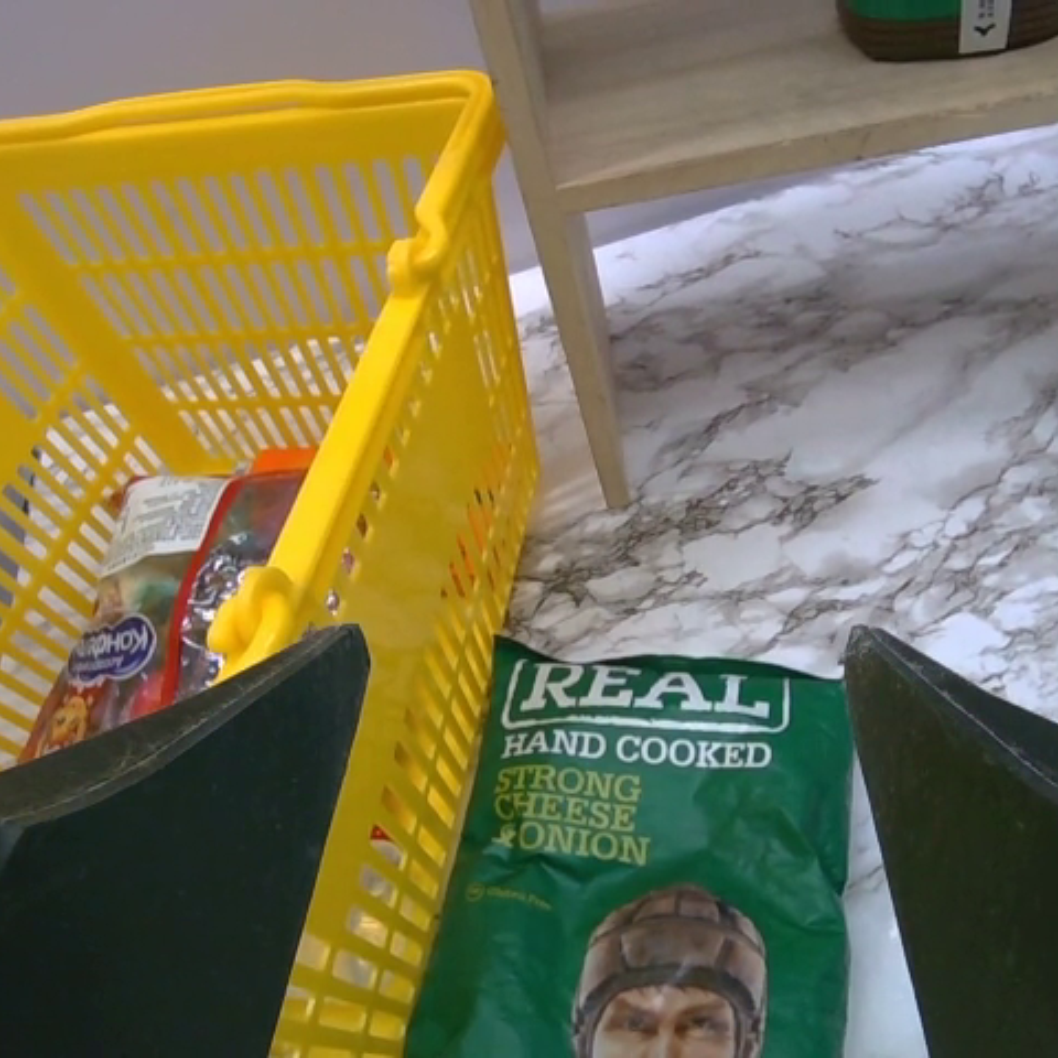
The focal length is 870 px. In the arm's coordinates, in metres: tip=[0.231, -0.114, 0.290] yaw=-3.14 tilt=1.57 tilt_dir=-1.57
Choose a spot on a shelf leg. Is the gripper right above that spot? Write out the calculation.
Shelf leg: at (567, 287)
Spot straight below the gripper: (710, 970)
Gap right in the image ≈ -0.045 m
Gap up in the image ≈ 0.274 m
Image right, in the arm's axes = (cos(yaw), sin(yaw)) = (cos(-3.14), sin(-3.14)) = (-1.000, -0.002)
Image up, in the arm's axes = (-sin(yaw), cos(yaw)) = (0.002, -1.000)
Move = gap right × image right + gap up × image up = -0.045 × (-1.000, -0.002) + 0.274 × (0.002, -1.000) = (0.046, -0.274) m
New position = tip + move = (0.231, -0.114) + (0.046, -0.274) = (0.277, -0.388) m
Distance to move = √(0.046² + (-0.274)²) = 0.278 m
Lined up (within 0.02 m)? 0.278 ≥ 0.02, so no
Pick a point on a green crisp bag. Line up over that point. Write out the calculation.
Green crisp bag: at (653, 860)
Spot straight below the gripper: (710, 970)
Gap right in the image ≈ -0.023 m
Gap up in the image ≈ 0.048 m
Image right, in the arm's axes = (cos(yaw), sin(yaw)) = (cos(-3.14), sin(-3.14)) = (-1.000, -0.002)
Image up, in the arm's axes = (-sin(yaw), cos(yaw)) = (0.002, -1.000)
Move = gap right × image right + gap up × image up = -0.023 × (-1.000, -0.002) + 0.048 × (0.002, -1.000) = (0.023, -0.048) m
New position = tip + move = (0.231, -0.114) + (0.023, -0.048) = (0.254, -0.162) m
Distance to move = √(0.023² + (-0.048)²) = 0.053 m
Lined up to begin with (within 0.02 m)? 0.053 ≥ 0.02, so no
